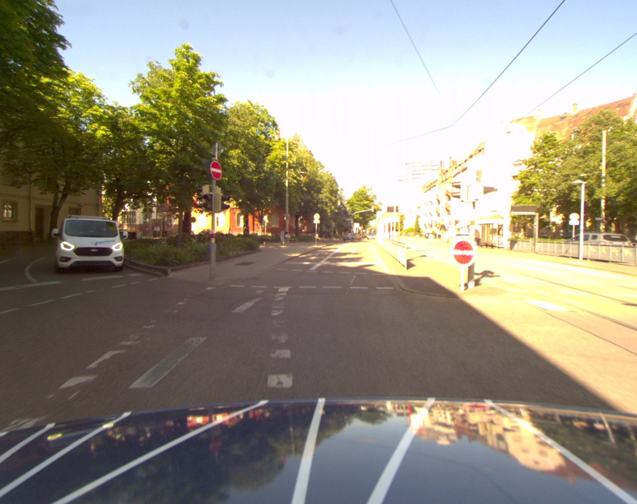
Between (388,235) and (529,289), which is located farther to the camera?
(388,235)

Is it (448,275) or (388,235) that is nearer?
(448,275)

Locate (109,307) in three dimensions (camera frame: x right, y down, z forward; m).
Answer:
(-4.46, 1.18, 7.04)

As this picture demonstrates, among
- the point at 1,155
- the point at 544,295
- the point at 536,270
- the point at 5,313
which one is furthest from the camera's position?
the point at 1,155

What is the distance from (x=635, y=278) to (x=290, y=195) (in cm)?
2895

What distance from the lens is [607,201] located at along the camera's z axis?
27899 millimetres

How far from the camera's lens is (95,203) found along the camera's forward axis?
36.0 metres

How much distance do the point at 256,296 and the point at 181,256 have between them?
17.9ft

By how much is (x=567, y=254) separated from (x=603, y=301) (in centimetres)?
1185

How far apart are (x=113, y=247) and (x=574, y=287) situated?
610 inches

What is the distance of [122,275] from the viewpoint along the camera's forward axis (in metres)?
11.8

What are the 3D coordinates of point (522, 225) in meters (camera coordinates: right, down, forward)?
(34.31, -4.44, 53.94)

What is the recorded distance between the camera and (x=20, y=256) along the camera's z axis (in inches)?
725

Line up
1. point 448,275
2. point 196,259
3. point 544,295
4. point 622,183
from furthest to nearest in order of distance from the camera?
point 622,183 > point 196,259 > point 448,275 > point 544,295

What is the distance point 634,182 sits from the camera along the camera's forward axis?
21.3m

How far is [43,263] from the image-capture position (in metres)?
15.1

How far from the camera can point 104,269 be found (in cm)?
1129

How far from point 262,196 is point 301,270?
50.9 ft

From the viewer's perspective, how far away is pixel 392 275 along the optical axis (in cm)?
1230

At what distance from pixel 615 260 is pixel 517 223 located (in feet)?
148

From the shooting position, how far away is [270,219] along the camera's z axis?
58.7 m

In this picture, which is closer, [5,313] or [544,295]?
[5,313]

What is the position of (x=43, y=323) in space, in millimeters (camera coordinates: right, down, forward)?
(-4906, 1266, 5916)
